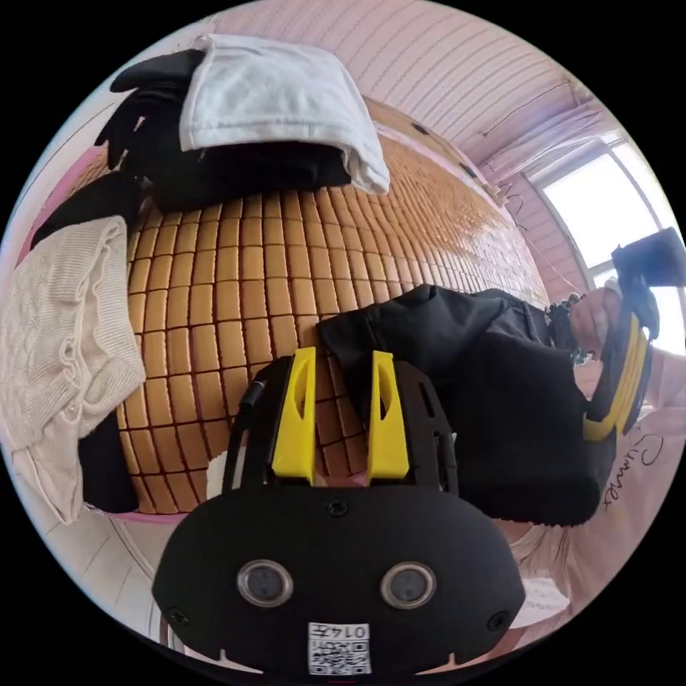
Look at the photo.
Q1. Of pixel (399, 430) and pixel (242, 254), which sits deeper in the scene? Reply in plain English.
A1. The farther one is pixel (242, 254).

Q2. I want to know how far pixel (379, 456) is from the camera. Reply in plain English.
A2. 6.4 cm, roughly.

Q3. Camera-to-pixel (294, 439) range? Reply in plain English.
A3. That's 6.9 cm.

Q4. Distance of pixel (242, 254) relative to pixel (399, 430)? Reply in plain English.
A4. 19.6 cm or so.

